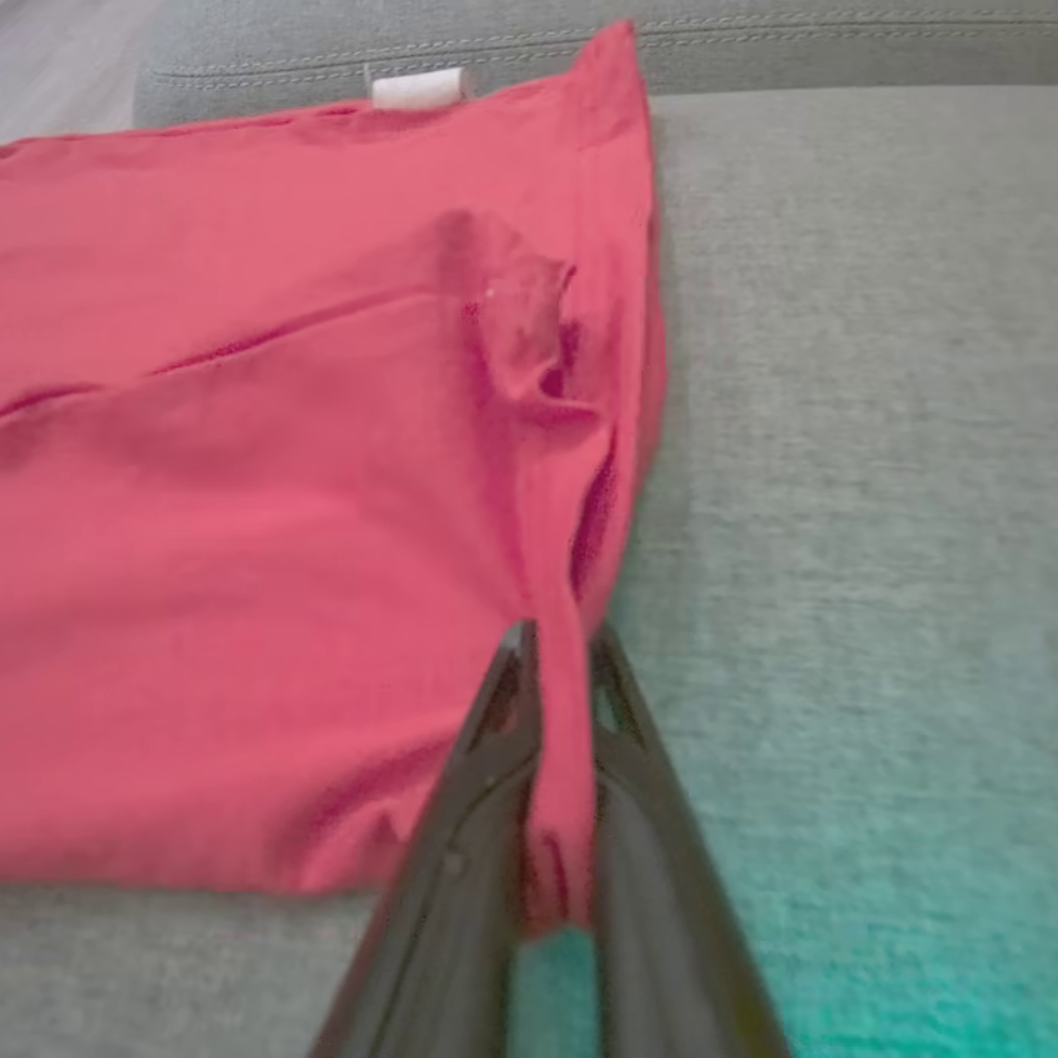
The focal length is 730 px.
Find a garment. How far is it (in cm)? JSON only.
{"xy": [187, 393], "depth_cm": 12.5}
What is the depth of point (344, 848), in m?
0.089
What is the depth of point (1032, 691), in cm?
9.5
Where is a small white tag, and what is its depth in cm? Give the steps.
Pixel: (431, 89)
Opposite edges: (372, 98), (466, 85)
Size in pixels = √((466 − 372)² + (98 − 85)²) = 95 px
True size ≈ 2.8 cm
Depth = focal length × true size / size in pixels = 730 × 2.8 / 95 = 21.5 cm
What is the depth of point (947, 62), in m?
0.315
